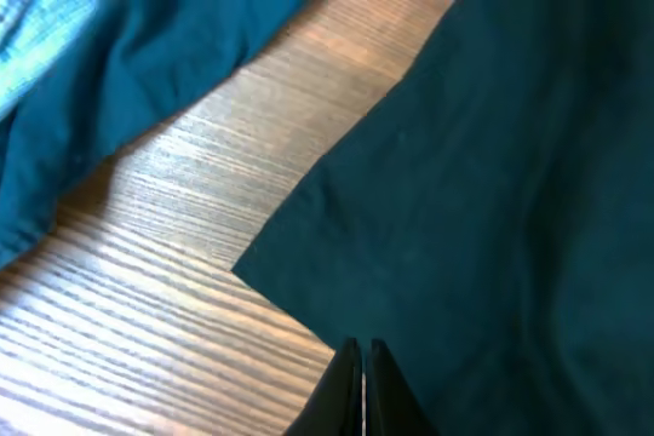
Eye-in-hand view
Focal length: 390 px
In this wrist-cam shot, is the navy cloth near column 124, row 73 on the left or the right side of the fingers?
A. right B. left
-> B. left
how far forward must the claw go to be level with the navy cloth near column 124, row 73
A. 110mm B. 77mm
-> A. 110mm
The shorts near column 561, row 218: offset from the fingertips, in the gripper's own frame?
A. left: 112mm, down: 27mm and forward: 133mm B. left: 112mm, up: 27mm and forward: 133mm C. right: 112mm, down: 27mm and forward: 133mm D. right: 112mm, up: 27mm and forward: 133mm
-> C. right: 112mm, down: 27mm and forward: 133mm
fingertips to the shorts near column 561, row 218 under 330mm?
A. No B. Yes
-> B. Yes
